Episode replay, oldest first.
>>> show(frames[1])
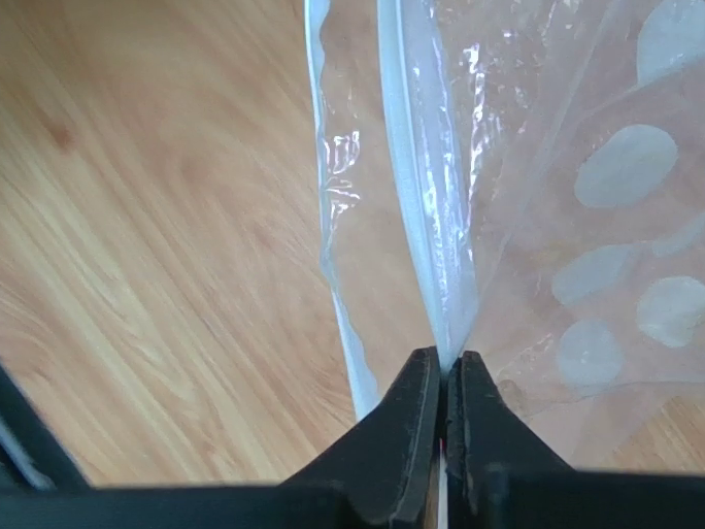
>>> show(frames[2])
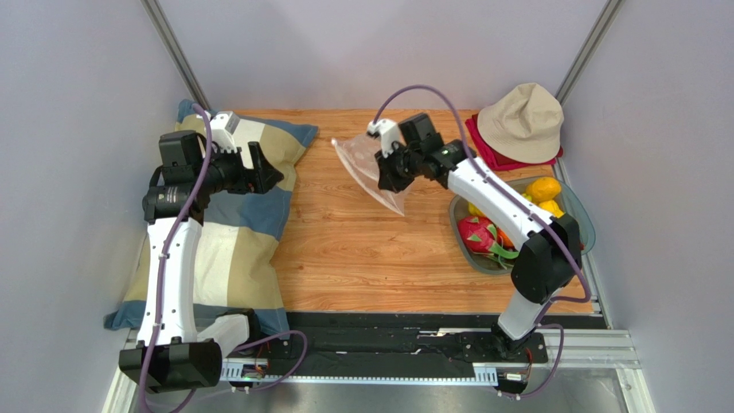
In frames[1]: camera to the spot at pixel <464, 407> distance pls 10.3 cm.
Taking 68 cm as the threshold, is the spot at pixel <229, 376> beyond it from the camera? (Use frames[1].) No.
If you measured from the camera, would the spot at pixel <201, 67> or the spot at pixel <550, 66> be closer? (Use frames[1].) The spot at pixel <550, 66>.
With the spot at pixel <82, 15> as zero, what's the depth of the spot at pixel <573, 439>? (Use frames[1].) -6.8 cm.
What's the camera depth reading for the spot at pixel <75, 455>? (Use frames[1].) 39.7 cm.
